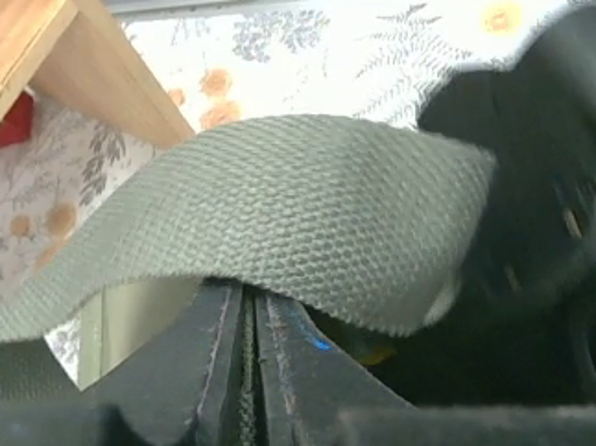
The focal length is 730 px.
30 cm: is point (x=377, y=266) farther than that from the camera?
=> nope
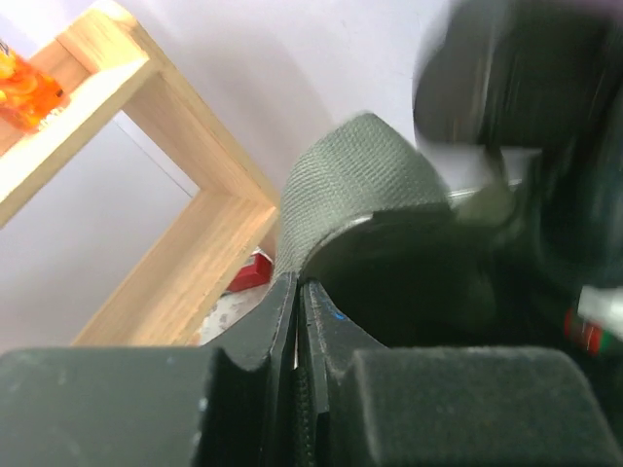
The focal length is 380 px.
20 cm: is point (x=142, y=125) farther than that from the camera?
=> yep
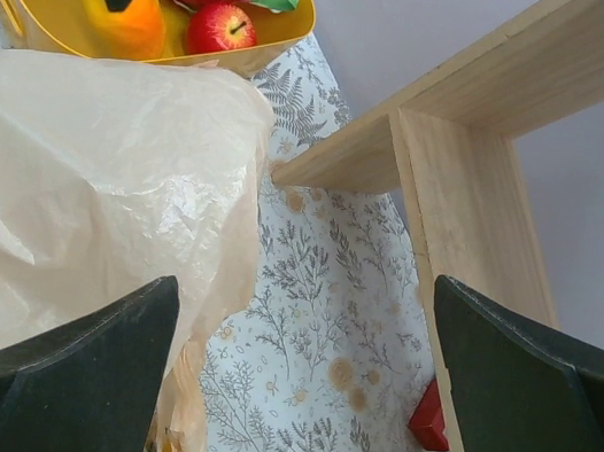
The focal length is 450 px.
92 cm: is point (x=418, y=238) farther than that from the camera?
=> nope
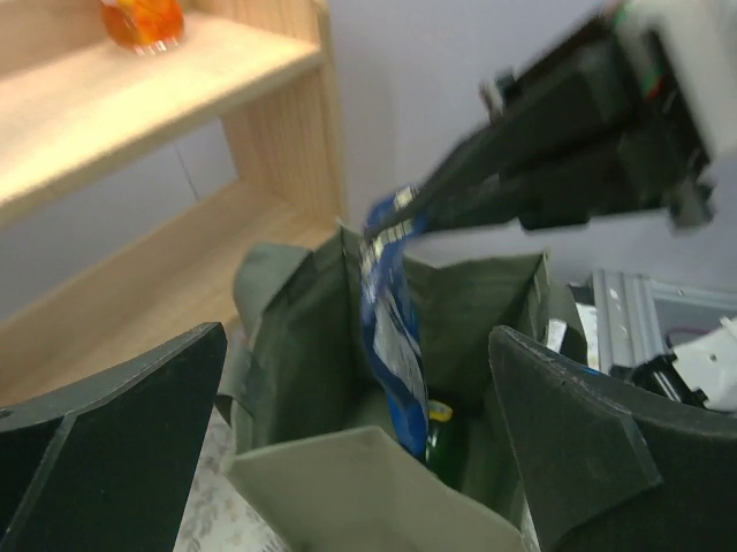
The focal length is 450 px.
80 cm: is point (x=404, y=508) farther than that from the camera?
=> nope
